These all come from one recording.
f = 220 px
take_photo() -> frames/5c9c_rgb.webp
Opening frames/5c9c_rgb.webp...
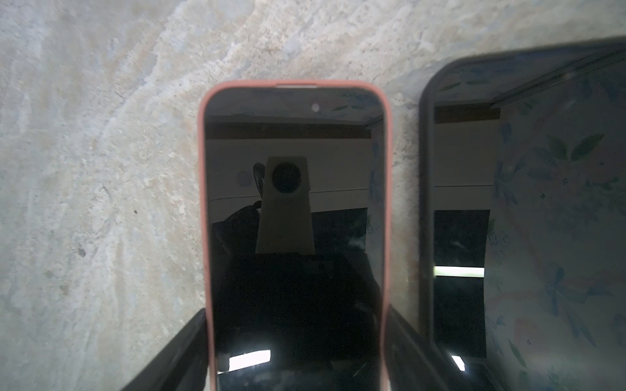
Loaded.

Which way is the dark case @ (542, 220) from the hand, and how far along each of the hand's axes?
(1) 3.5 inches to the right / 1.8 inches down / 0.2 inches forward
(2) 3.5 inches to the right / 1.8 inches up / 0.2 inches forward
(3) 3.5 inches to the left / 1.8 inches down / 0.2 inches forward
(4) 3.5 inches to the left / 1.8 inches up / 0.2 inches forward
2
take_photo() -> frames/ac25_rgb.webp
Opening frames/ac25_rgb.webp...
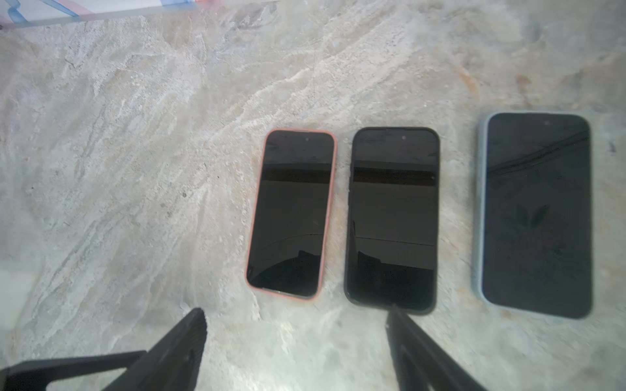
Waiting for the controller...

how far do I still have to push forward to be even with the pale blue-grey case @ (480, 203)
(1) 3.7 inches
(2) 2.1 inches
1
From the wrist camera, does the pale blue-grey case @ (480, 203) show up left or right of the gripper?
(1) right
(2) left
1
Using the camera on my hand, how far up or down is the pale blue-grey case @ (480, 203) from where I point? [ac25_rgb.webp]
0.1 inches up.
